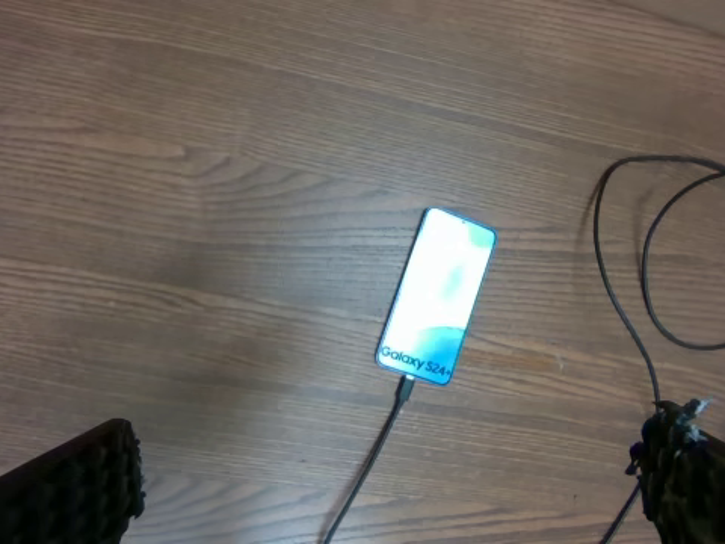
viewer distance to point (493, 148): 48.8 centimetres.
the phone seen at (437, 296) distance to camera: 46.2 centimetres.
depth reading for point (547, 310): 49.0 centimetres.
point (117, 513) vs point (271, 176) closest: Point (117, 513).
